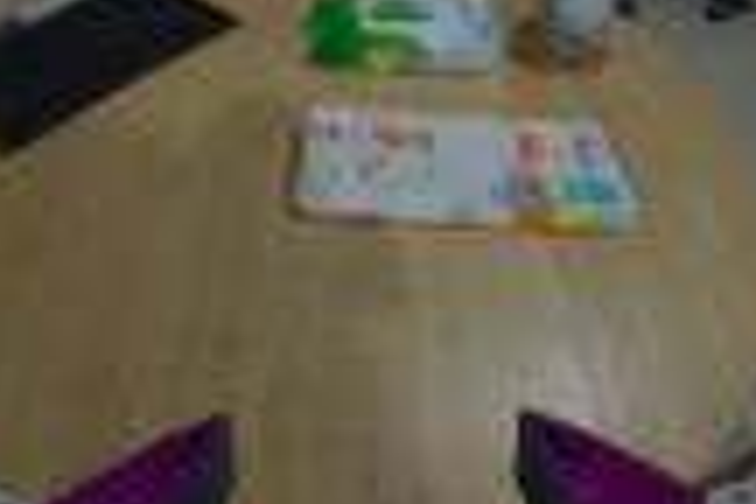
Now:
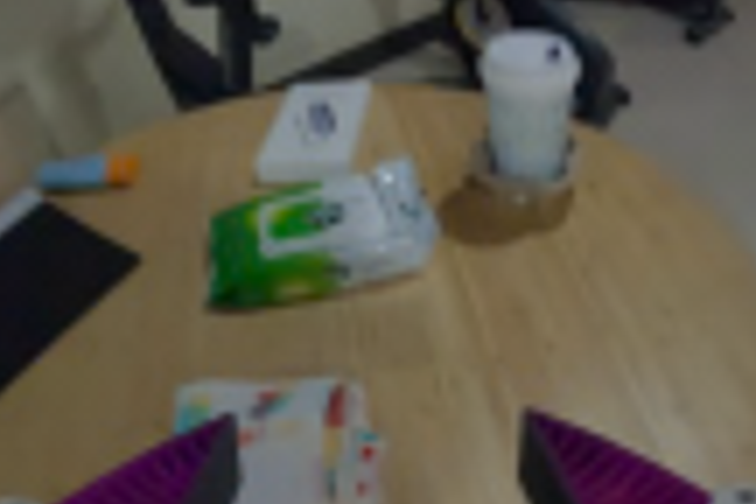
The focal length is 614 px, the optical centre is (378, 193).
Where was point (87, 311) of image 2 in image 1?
[188, 52]
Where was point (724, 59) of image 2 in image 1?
[737, 44]
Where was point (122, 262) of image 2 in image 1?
[221, 22]
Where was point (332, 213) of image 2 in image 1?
[422, 12]
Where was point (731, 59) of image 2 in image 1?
[745, 45]
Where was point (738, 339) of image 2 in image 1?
[724, 186]
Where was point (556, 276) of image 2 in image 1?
[589, 104]
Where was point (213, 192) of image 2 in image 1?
out of view
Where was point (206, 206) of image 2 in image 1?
out of view
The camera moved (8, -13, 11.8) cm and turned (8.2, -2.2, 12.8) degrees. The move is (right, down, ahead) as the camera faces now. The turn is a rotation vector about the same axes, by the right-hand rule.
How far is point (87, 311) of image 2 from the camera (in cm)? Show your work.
In image 1: (188, 52)
Lens distortion: too large to triangulate
Depth ~ 54.4 cm
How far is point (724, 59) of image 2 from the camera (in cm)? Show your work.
In image 1: (737, 44)
Lens distortion: too large to triangulate
Depth ~ 268.7 cm
